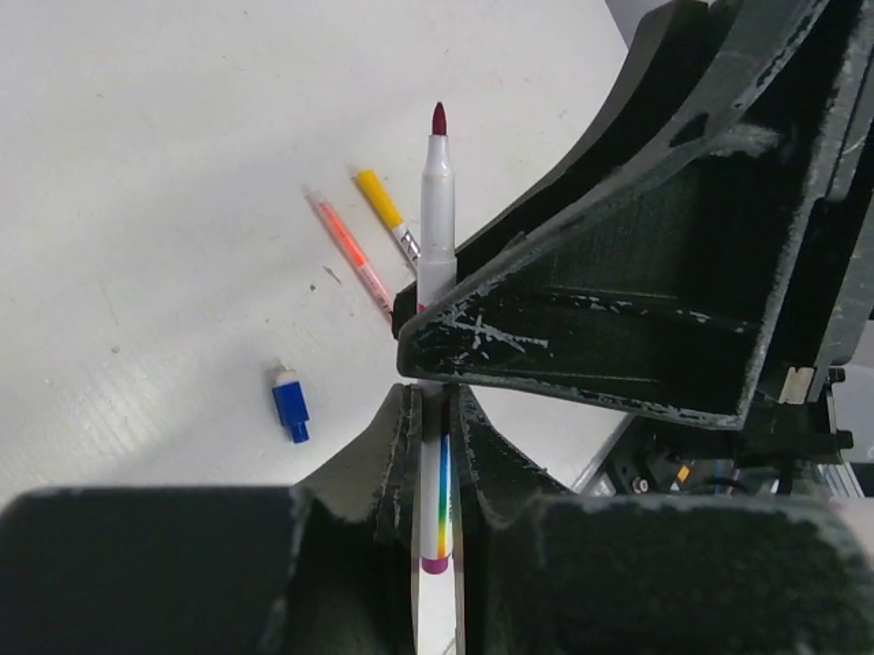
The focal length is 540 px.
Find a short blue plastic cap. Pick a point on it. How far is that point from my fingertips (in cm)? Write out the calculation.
Where the fingertips would meet: at (438, 397), depth ≈ 14.9 cm
Short blue plastic cap: at (290, 408), depth ≈ 29.0 cm
Forward = object depth − fingertip depth = 29.0 − 14.9 = 14.1 cm
Right of the fingertips ≈ -8.0 cm
Down from the fingertips ≈ 2.3 cm
Straight-line distance = √(forward² + right² + down²) = √(14.1² + (-8.0)² + 2.3²) = 16.4 cm
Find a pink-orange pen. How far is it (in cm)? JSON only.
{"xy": [348, 253], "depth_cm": 33.8}
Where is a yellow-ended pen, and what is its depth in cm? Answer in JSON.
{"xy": [387, 216], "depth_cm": 35.6}
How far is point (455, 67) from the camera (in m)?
0.433
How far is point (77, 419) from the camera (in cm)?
24.2
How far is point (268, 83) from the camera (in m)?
0.331
